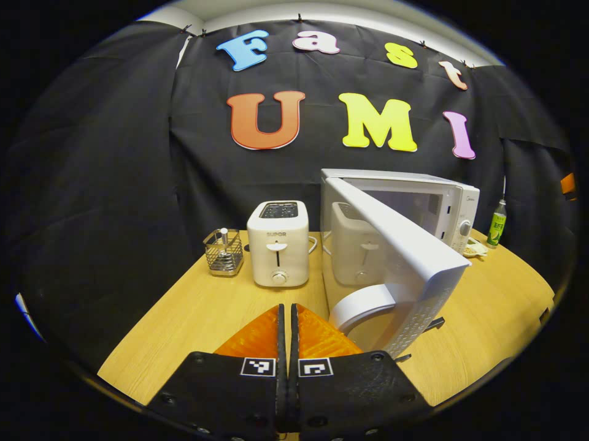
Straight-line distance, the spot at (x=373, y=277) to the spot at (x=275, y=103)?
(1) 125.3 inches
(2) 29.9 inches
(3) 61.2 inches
2
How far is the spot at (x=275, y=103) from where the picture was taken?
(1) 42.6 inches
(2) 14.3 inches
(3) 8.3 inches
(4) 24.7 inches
4
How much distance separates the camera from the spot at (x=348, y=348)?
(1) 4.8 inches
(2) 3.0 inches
2
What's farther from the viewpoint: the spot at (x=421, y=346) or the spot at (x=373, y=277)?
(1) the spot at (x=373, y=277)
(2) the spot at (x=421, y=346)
2
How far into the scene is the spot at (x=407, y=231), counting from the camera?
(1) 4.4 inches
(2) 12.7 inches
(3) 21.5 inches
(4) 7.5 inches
1
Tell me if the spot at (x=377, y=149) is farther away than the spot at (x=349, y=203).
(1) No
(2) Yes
2
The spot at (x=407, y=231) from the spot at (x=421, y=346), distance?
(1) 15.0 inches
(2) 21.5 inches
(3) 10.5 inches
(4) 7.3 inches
3
